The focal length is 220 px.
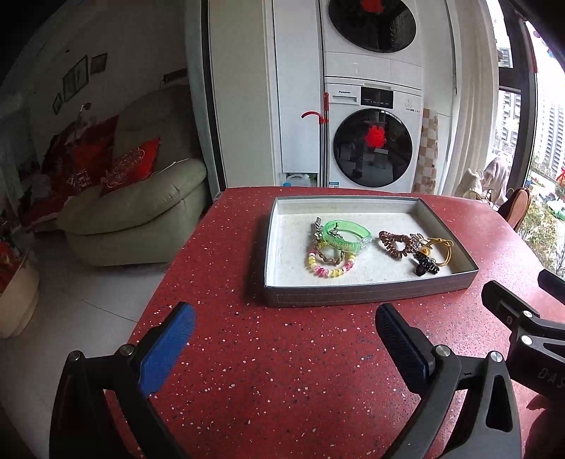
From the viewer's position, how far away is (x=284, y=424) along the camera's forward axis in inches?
5.44

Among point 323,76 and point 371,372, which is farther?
point 323,76

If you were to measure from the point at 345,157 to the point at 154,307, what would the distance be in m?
1.232

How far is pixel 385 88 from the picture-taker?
0.894 meters

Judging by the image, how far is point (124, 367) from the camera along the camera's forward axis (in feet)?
0.169

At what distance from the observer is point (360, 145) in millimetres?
1131

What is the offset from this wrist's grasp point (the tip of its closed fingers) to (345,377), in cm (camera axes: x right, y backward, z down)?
(5.8, -4.0, 9.4)

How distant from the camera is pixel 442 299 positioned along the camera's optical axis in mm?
226

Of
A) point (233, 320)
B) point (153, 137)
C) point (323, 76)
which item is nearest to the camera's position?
point (233, 320)

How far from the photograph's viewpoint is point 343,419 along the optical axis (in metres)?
0.137

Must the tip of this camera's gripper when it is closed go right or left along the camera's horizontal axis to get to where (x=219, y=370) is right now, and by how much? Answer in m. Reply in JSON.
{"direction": "left", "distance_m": 0.065}

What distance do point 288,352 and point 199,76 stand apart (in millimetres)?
1122

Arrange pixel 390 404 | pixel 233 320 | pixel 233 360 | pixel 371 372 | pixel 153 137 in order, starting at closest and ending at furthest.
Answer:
pixel 390 404 < pixel 371 372 < pixel 233 360 < pixel 233 320 < pixel 153 137

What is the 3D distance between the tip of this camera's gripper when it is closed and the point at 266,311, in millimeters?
122

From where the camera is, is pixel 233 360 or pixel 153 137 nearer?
pixel 233 360

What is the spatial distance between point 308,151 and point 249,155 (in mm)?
426

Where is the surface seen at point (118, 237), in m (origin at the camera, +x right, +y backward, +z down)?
(-0.831, -0.857, -0.019)

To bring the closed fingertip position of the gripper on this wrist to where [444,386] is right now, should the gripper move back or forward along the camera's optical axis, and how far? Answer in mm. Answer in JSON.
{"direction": "back", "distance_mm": 87}

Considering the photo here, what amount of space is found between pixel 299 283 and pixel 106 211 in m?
1.067

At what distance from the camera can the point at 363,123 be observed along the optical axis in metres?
1.047

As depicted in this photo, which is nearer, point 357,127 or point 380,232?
point 380,232

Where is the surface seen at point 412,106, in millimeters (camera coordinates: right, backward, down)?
(740, -925, -783)

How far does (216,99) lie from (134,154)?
0.671 meters

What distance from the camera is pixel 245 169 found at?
1.031 meters

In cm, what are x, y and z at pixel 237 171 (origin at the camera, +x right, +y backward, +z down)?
(-23.7, -104.2, -35.4)

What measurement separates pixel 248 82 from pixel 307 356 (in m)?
1.005

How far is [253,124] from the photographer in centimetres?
88.7
